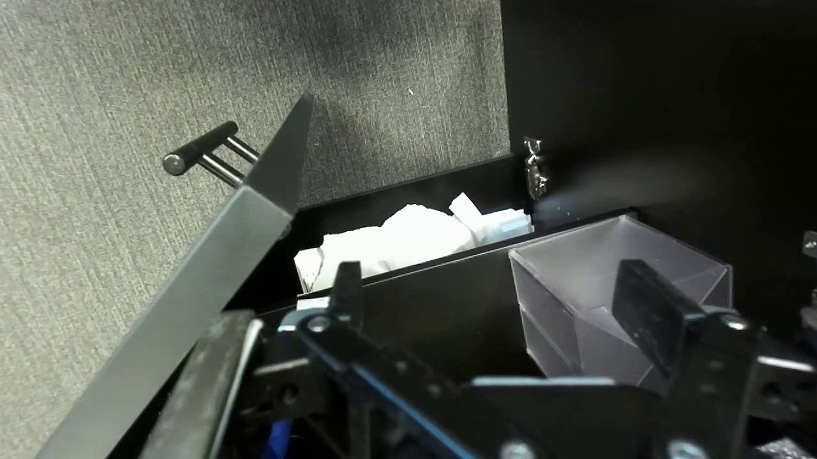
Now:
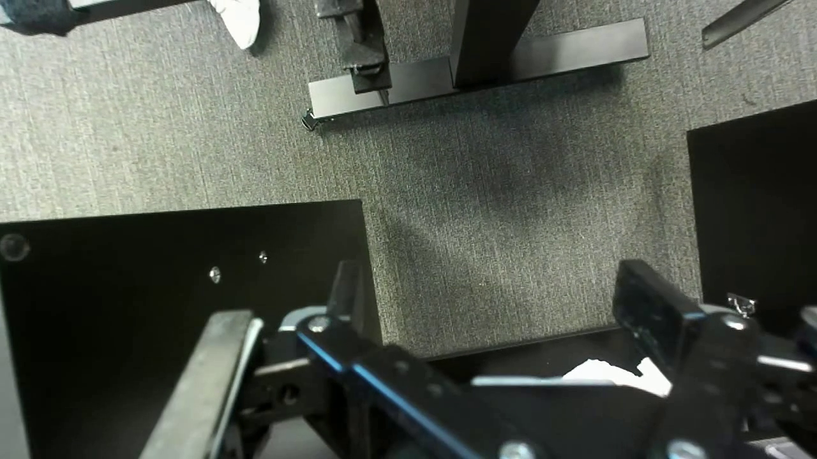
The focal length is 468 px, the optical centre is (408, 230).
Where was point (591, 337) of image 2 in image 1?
[416, 186]
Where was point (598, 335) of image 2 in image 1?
[423, 183]
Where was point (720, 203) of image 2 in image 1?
[517, 51]
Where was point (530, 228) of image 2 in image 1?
[361, 85]
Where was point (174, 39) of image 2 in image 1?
out of view
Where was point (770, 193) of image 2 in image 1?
[548, 37]
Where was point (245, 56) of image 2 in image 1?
out of view
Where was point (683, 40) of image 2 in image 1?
out of view
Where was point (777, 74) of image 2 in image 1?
out of view
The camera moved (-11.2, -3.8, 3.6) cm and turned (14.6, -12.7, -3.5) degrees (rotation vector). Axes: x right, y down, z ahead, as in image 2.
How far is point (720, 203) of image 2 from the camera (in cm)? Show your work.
In image 1: (517, 51)
Lens distortion: small
Corrected for the turn = (517, 51) rotated by (-14.6, 12.7, 3.5) degrees = (632, 180)
Shift in x = 632 − 720 = -88 px
Pixels from centre = 632 − 408 = 224 px
Depth = (focal length × move right − pixels from centre × move ahead) / shift = (468 × (-11.2) − 224 × 3.6) / (-88) = (-5241.6 − 806.4) / (-88) = -6048 / (-88) = 68.7 cm
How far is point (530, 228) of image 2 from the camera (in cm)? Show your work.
In image 1: (361, 85)
Lens distortion: small
Corrected for the turn = (361, 85) rotated by (-14.6, 12.7, 3.5) degrees = (470, 209)
Shift in x = 470 − 530 = -60 px
Pixels from centre = 470 − 408 = 62 px
Depth = (focal length × move right − pixels from centre × move ahead) / shift = (468 × (-11.2) − 62 × 3.6) / (-60) = (-5241.6 − 223.2) / (-60) = -5464.8 / (-60) = 91.1 cm
